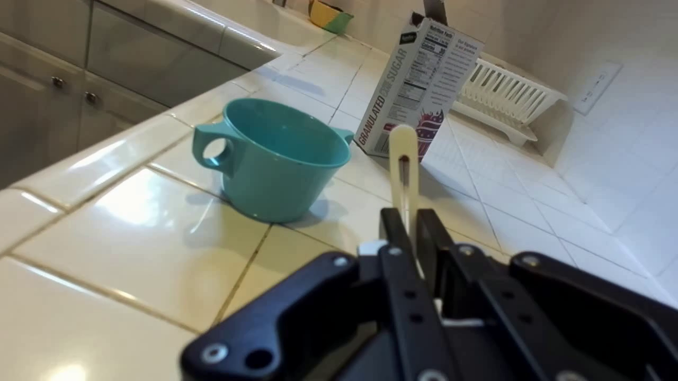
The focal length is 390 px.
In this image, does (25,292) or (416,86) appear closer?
(25,292)

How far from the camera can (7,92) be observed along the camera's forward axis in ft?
2.77

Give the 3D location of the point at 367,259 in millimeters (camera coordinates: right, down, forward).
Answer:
(9, 23, 131)

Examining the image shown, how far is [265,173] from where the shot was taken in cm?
25.2

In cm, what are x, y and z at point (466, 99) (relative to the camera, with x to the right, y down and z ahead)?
(31.7, -23.0, 97.3)

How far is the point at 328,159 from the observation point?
32.0 cm

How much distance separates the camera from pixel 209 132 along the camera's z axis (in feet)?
0.76

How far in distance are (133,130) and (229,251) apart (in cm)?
14.8

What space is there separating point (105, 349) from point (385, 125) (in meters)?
0.37

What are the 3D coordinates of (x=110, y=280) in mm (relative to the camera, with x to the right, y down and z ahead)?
(-115, 45, 195)

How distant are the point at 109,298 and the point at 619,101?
2.923 ft

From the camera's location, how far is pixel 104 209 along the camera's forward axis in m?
0.23

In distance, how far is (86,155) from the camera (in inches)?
10.48

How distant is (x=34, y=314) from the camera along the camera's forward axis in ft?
0.55

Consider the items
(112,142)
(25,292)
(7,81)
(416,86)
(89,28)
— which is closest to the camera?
(25,292)

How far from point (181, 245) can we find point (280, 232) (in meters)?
0.07

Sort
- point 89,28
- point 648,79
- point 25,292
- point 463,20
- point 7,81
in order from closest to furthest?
point 25,292
point 648,79
point 89,28
point 7,81
point 463,20

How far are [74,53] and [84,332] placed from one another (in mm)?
832

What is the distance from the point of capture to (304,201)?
28.0 cm

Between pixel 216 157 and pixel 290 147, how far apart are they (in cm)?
8.6

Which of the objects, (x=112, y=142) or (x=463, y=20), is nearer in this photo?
(x=112, y=142)

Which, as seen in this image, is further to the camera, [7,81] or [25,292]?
[7,81]

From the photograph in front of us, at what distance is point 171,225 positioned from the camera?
0.797 feet
